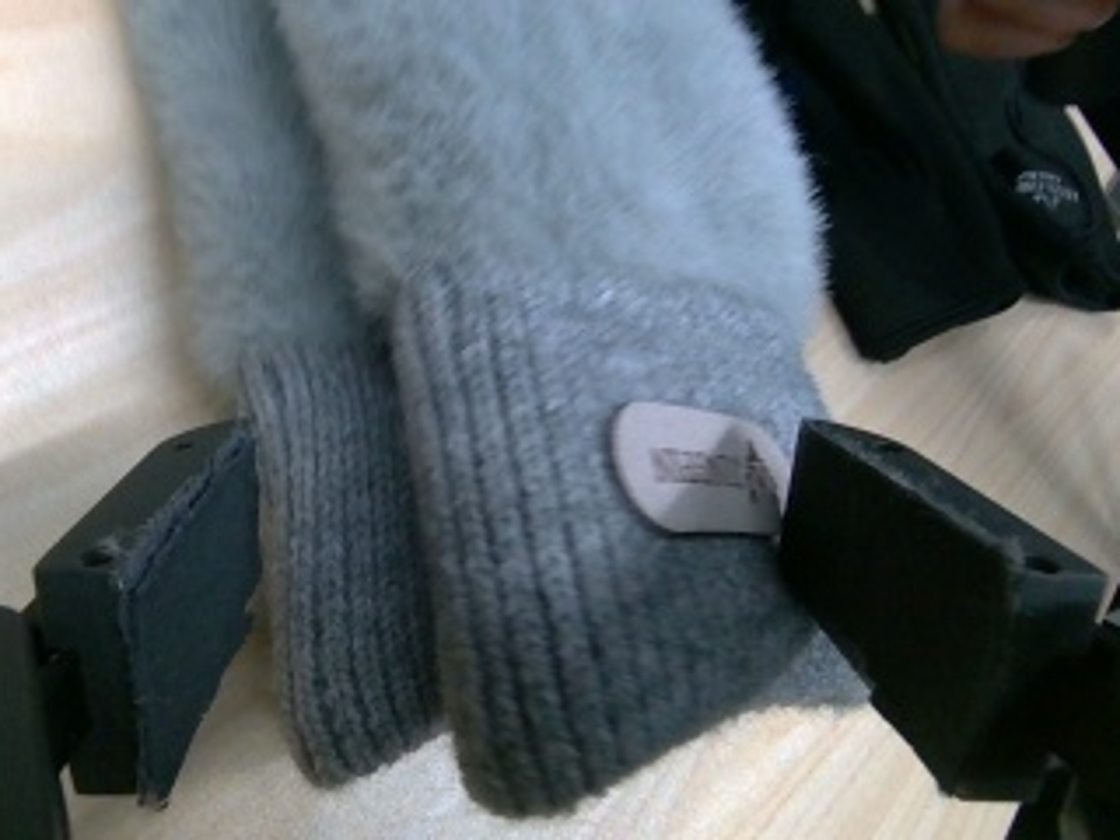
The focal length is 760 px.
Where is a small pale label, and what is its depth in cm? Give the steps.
Location: (698, 463)
Edges: (697, 531), (701, 412)
Apparent size = sqrt((701 - 697)**2 + (531 - 412)**2) = 119 px
Real size ~ 1.7 cm
Distance = focal length * real size / apparent size = 760 * 1.7 / 119 = 10.9 cm
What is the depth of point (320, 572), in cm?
10.2
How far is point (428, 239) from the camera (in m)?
0.110
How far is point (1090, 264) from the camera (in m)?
0.272
